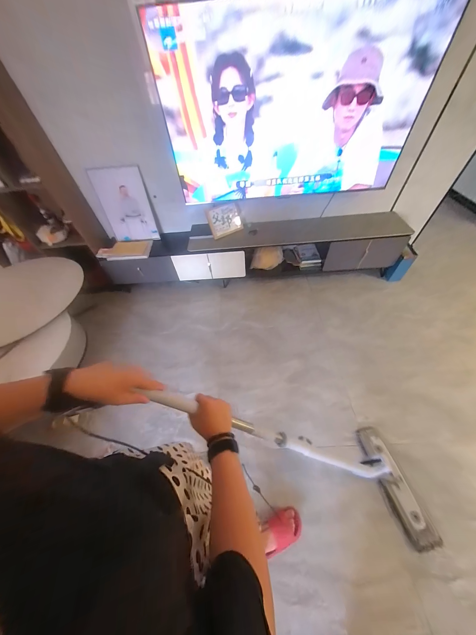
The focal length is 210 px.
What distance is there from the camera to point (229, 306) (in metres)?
1.76

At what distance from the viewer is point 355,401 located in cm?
123.7

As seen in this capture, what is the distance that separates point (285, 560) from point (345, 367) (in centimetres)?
99.6

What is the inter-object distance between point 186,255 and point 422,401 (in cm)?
178.8

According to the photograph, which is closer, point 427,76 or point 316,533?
point 316,533

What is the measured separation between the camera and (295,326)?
1.55m

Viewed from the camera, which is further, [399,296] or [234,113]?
[399,296]

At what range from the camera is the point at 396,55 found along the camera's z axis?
0.96 metres

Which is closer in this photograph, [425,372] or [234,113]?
[234,113]

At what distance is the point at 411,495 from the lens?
946 millimetres

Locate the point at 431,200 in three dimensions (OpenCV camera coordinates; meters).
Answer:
(1.475, -0.889, 1.575)

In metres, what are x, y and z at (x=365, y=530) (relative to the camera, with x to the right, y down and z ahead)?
(0.563, 0.936, 0.910)

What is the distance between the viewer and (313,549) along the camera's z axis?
0.90m

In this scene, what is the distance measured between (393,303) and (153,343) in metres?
1.92

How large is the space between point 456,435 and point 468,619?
67.2 centimetres

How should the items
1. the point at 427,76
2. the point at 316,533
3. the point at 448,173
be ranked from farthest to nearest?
the point at 448,173, the point at 427,76, the point at 316,533

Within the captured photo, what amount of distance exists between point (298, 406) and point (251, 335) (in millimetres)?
573

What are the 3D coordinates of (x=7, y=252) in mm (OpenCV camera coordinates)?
(-1754, -498, 1570)

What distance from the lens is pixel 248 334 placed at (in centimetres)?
155.9

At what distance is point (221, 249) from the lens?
61.20 inches

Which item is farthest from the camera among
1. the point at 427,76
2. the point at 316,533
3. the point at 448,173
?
the point at 448,173

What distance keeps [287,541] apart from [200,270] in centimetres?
167.5

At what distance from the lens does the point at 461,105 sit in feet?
3.97
